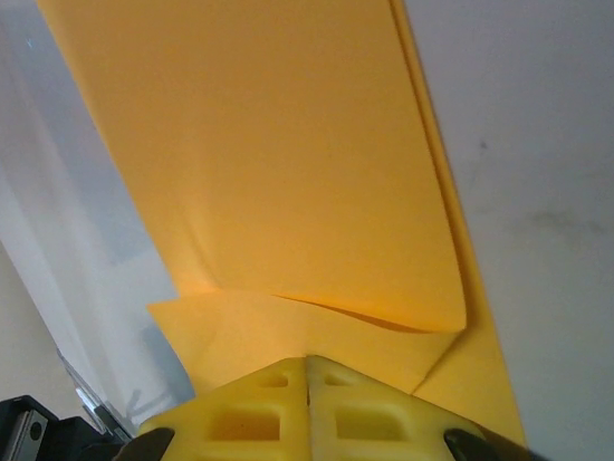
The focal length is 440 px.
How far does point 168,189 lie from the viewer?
0.11 m

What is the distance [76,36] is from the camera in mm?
115

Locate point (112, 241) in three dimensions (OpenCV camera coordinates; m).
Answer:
(-0.077, 0.004, 0.172)

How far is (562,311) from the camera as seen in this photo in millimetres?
48

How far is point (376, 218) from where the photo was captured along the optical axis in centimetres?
6.4

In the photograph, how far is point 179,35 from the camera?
81 millimetres

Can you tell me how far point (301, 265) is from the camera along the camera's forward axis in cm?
8.3

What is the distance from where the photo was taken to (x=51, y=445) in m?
0.16

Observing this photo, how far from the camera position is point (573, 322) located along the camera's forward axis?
0.05 meters

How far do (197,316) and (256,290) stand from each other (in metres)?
0.04

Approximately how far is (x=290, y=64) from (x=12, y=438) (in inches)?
6.40

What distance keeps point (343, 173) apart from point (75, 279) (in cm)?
26.0

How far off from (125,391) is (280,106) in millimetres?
312

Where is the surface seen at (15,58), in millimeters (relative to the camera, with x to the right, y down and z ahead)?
(-112, -66, 165)

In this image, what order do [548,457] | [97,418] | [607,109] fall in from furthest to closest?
[97,418] > [548,457] > [607,109]

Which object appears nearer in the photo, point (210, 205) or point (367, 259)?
point (367, 259)

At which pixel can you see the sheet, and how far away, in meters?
(272, 144), 0.075 meters

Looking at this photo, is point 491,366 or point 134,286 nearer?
point 491,366
